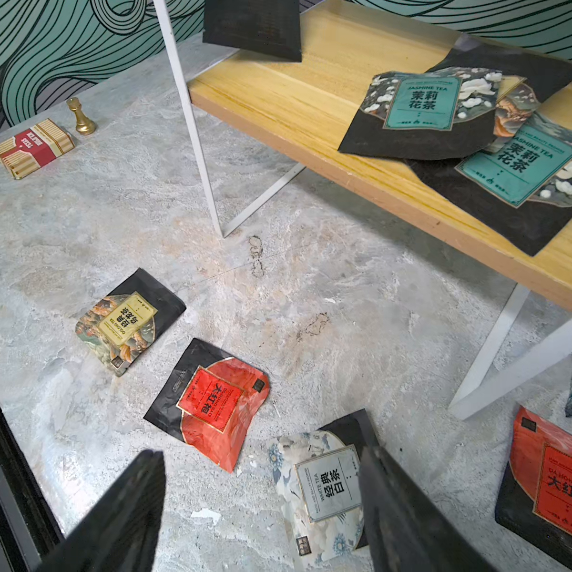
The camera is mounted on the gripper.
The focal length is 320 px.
<question>Does the end effector have to travel left to line up with the dark sachet at [119, 328]? (yes/no)</question>
<answer>Yes.</answer>
<question>remaining end effector advance to the dark sachet at [119, 328]? I need it in centimetres. Leave out the unit.</question>
<answer>20.1</answer>
